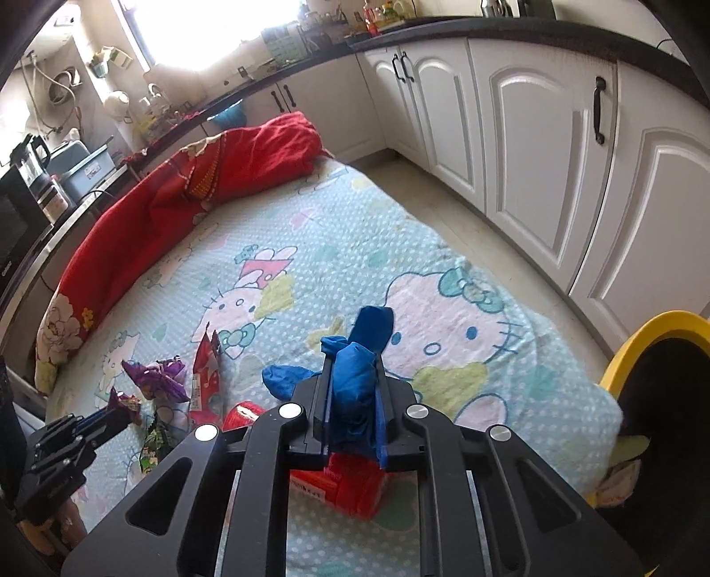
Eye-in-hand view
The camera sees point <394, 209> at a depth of 22.9 centimetres.
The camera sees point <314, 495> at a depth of 9.8 centimetres.
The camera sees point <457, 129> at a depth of 71.6 centimetres.
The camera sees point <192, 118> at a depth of 95.3 centimetres.
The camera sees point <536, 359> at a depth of 11.9 centimetres.
